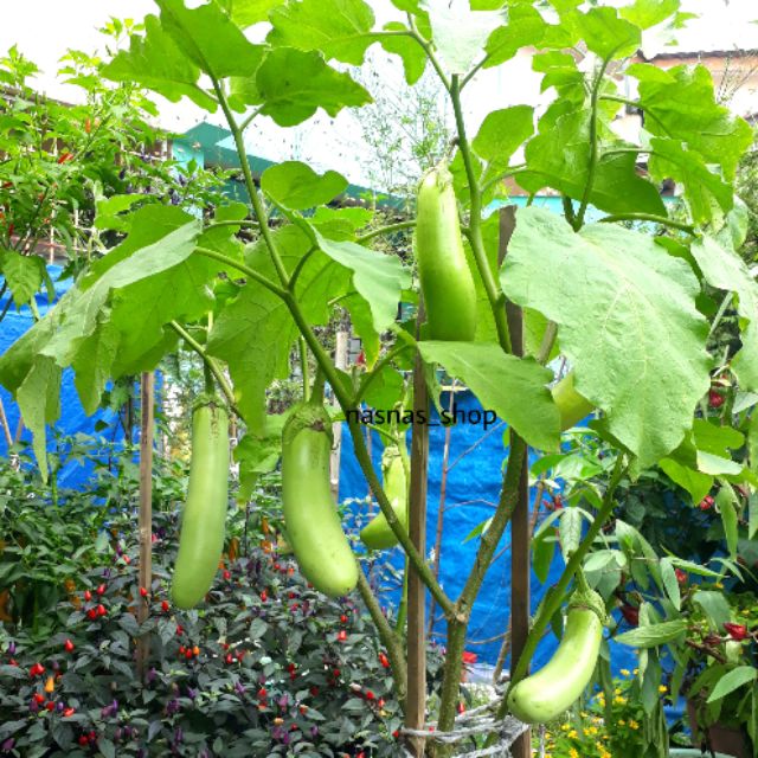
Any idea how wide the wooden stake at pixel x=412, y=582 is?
0.8 in.

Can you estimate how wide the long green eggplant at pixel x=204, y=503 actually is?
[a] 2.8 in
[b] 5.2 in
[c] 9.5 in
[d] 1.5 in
[d] 1.5 in

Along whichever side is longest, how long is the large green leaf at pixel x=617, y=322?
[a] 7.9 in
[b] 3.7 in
[a] 7.9 in

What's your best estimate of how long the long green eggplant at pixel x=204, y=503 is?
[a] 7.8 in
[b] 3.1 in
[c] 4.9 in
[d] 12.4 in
[a] 7.8 in

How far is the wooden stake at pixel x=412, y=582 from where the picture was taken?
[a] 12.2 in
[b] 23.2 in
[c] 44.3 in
[c] 44.3 in

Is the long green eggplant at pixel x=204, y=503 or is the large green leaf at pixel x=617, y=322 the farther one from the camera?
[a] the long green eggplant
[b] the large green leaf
[a] the long green eggplant

